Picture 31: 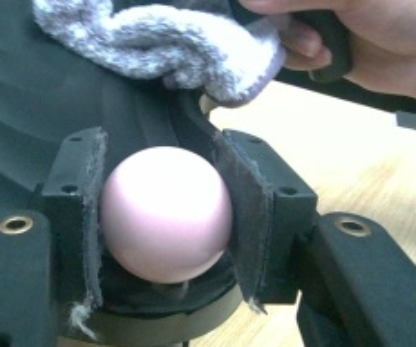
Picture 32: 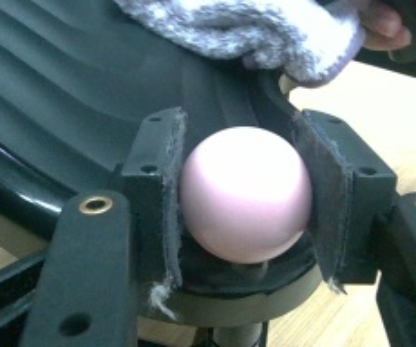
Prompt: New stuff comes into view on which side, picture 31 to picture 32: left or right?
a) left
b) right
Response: a

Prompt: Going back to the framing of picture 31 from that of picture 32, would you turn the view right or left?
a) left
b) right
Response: b

